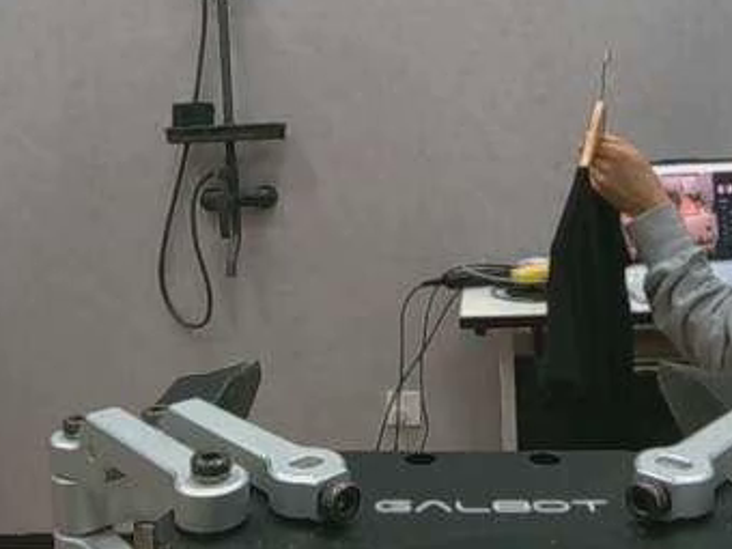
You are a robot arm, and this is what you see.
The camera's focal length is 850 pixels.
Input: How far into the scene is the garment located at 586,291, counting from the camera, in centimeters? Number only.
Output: 108.2
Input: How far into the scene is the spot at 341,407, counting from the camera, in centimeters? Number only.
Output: 221.7
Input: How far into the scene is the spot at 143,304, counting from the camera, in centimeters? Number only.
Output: 225.3
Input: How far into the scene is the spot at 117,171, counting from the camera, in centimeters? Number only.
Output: 220.2
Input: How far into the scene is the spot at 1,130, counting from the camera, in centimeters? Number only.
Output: 223.5
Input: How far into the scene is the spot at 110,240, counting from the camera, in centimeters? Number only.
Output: 223.6
